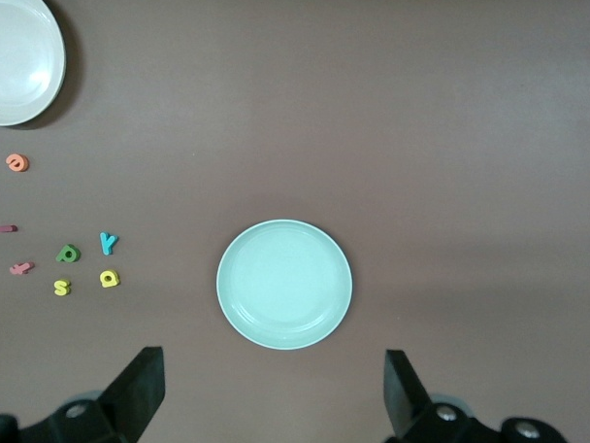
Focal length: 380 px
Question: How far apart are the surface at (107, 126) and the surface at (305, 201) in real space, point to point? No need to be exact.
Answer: around 12 inches

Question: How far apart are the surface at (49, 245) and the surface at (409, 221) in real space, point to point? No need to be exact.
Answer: around 22 inches

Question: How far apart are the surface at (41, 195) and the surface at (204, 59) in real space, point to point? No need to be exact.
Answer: around 13 inches

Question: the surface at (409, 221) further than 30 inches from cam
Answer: no

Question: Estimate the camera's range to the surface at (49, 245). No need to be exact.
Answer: around 23 inches

